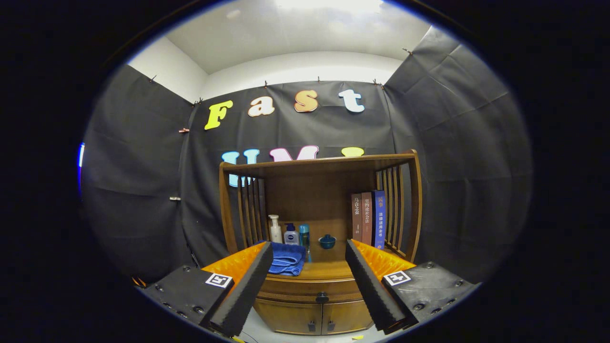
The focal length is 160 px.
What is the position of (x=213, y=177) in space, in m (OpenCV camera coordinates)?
(-0.772, -0.003, 1.101)

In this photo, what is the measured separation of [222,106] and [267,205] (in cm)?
130.2

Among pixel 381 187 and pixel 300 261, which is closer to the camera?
pixel 300 261

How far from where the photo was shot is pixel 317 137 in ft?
3.966

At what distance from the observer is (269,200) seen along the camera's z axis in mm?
743

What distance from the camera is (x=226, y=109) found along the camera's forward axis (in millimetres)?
1244

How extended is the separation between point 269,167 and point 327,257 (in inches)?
16.82

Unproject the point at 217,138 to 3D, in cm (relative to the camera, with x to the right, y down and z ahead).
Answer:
(-80.7, -40.1, 117.7)

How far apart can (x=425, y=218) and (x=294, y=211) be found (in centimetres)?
87.8

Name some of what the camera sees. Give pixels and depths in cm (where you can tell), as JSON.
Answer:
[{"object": "small blue lidded pot", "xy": [327, 241], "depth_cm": 58.5}, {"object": "wooden cabinet", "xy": [317, 305]}, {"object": "countertop", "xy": [329, 269], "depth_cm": 41.4}, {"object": "folded blue towel", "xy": [286, 259], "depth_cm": 41.6}]

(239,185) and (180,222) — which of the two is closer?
(239,185)

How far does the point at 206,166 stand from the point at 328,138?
1054mm

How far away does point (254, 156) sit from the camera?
1.157 m

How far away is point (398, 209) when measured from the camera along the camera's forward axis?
19.12 inches

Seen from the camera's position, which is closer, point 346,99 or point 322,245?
point 322,245

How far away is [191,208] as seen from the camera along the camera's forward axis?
105.3 centimetres

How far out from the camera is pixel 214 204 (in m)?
1.070

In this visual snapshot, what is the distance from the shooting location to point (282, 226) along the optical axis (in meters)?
0.709
